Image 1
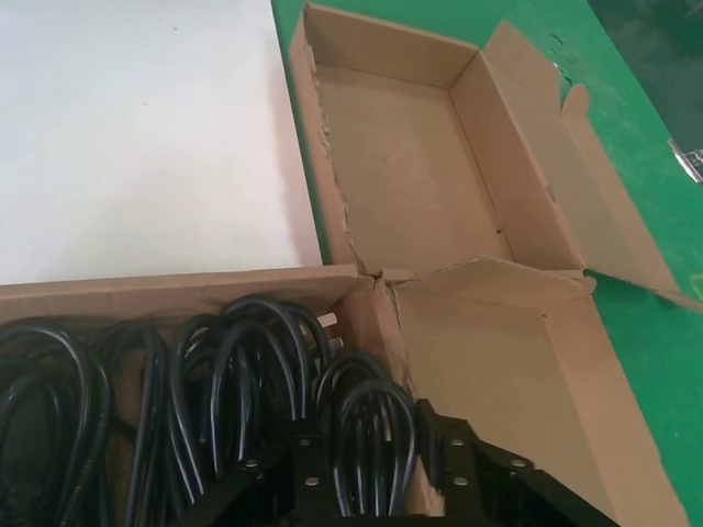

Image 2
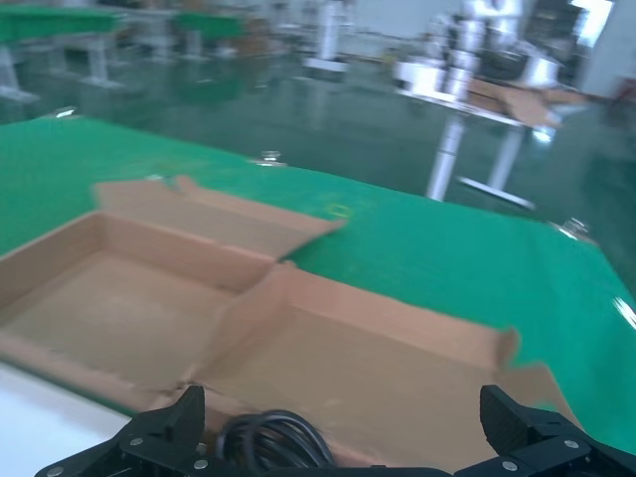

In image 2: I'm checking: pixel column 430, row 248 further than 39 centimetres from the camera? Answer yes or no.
Yes
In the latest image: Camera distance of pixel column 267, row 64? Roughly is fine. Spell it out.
Five hundred two centimetres
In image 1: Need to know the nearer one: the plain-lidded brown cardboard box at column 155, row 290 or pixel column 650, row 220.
The plain-lidded brown cardboard box at column 155, row 290
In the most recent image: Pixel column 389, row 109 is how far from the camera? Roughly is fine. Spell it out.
Three hundred seventy-eight centimetres
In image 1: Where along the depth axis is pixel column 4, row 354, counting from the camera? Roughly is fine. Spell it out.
Sixteen centimetres
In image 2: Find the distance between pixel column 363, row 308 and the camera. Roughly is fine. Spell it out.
Forty-two centimetres
